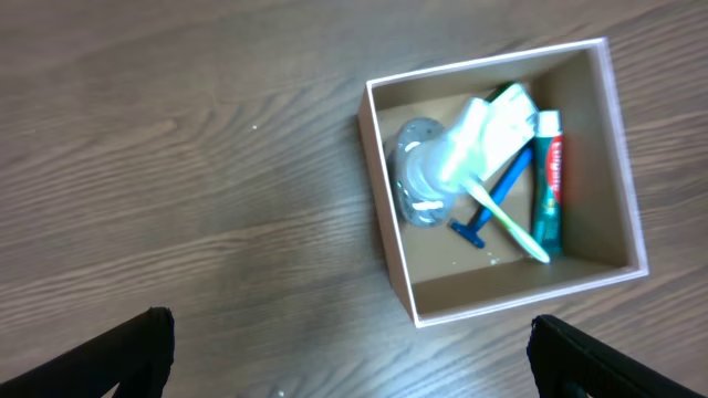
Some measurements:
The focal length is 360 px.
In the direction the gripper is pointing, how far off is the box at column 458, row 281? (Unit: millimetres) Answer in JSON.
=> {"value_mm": 205}
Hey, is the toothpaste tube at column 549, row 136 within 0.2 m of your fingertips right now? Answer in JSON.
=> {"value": false}
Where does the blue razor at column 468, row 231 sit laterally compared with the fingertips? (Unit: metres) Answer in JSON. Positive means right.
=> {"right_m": 0.115}
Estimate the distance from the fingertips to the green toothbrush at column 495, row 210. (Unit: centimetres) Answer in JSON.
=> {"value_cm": 28.6}
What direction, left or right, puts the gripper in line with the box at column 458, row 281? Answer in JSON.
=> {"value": "right"}
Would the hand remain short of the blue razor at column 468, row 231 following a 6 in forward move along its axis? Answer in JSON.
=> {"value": true}
